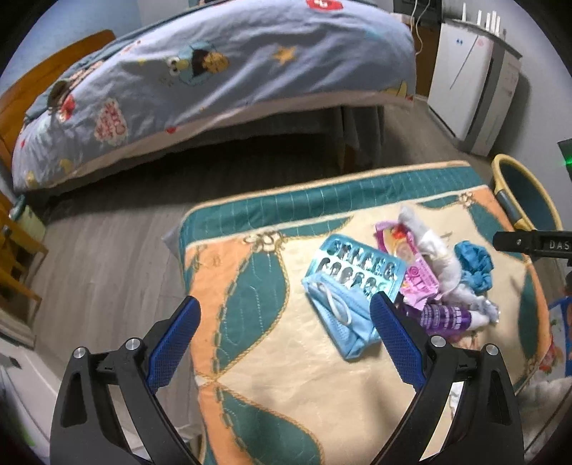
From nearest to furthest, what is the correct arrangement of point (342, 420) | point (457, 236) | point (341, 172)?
1. point (342, 420)
2. point (457, 236)
3. point (341, 172)

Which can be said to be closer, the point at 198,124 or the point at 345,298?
the point at 345,298

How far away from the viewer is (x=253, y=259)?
9.72 inches

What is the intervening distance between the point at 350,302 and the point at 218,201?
0.716ft

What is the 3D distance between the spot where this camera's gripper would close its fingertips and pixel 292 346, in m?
0.094

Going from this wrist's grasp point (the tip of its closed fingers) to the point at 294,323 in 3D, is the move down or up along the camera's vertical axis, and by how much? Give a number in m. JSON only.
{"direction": "down", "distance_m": 0.051}

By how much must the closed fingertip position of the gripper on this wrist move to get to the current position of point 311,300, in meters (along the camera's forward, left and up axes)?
(0.086, -0.026, -0.030)

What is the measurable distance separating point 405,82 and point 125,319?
2.774ft

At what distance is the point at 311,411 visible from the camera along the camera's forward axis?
155mm

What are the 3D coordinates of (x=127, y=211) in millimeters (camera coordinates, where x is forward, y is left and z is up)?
(636, 572, 89)

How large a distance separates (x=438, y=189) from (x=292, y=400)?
0.345 metres

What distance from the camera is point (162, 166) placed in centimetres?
74.7

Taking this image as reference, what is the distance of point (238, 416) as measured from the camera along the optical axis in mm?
153

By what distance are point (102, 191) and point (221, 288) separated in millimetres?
956

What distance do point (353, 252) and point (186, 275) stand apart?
19.9cm

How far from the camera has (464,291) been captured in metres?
0.182

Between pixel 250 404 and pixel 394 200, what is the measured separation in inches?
11.85

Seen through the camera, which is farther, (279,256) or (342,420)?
(279,256)

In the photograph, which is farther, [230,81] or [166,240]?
[230,81]

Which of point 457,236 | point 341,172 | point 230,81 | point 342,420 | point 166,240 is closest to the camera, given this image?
point 342,420

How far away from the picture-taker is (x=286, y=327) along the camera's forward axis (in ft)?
0.667

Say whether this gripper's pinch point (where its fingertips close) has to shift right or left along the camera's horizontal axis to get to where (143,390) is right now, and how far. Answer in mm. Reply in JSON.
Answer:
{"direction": "left", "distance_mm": 42}

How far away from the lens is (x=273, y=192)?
0.941 ft

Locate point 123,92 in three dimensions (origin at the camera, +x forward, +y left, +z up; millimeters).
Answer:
(375, 440, 389)

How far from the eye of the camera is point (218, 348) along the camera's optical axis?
19.3 centimetres

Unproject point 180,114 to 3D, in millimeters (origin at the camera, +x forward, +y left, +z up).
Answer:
(427, 256, 294)

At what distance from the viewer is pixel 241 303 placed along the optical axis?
0.219 metres
